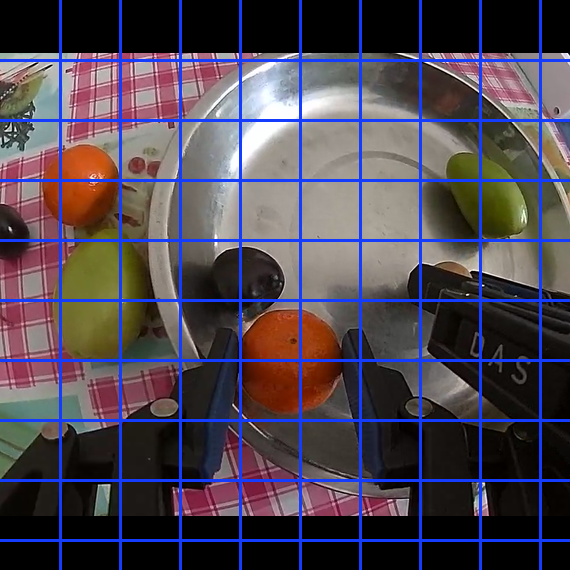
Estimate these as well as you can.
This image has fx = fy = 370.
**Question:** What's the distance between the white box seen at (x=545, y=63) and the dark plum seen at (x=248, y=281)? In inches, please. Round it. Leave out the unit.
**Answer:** 13

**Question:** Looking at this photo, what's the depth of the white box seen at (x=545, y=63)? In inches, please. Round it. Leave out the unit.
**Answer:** 9

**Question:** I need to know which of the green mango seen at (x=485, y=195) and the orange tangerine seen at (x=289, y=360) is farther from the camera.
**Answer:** green mango

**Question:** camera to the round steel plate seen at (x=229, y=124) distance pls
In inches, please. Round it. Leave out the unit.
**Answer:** 6

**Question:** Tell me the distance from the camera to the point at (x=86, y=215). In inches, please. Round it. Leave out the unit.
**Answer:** 6

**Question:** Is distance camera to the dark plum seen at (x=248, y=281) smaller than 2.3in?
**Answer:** no

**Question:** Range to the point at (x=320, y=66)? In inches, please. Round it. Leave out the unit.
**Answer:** 7

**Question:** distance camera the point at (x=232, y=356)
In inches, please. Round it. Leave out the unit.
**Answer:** 4

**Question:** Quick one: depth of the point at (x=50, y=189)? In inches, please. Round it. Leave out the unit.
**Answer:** 5

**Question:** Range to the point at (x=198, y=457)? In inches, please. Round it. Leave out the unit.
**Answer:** 3

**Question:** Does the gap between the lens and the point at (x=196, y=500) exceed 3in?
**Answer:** yes

